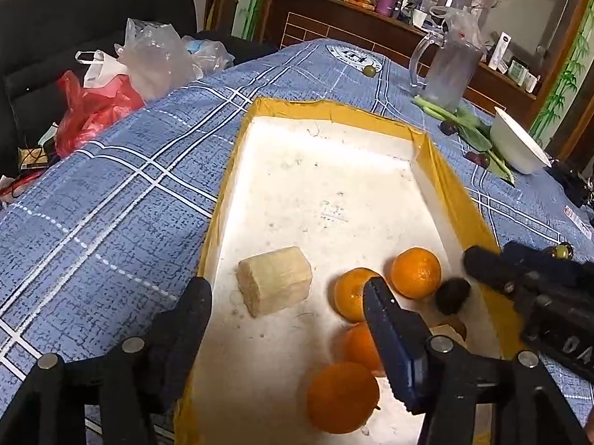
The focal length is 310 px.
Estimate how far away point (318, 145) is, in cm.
30.3
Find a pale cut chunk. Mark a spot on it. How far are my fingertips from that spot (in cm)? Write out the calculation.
Where the fingertips would meet: at (286, 281), depth ≈ 13.1 cm
Pale cut chunk: at (275, 286), depth ≈ 14.8 cm
Forward = object depth − fingertip depth = 14.8 − 13.1 = 1.7 cm
Right of the fingertips ≈ -0.5 cm
Down from the fingertips ≈ 0.7 cm
Total distance = √(forward² + right² + down²) = √(1.7² + (-0.5)² + 0.7²) = 1.9 cm
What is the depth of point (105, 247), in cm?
15.8
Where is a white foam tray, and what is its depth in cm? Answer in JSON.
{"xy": [330, 174], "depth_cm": 27.7}
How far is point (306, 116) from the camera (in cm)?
29.7
